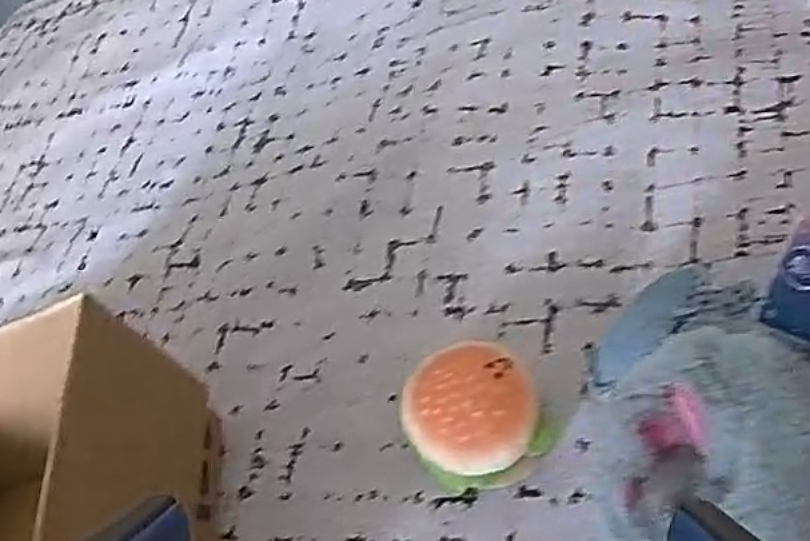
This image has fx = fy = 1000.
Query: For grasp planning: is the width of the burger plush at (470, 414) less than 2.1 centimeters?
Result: Nope.
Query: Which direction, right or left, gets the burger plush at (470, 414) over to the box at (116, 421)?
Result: left
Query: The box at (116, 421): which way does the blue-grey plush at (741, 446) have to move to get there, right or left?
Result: left
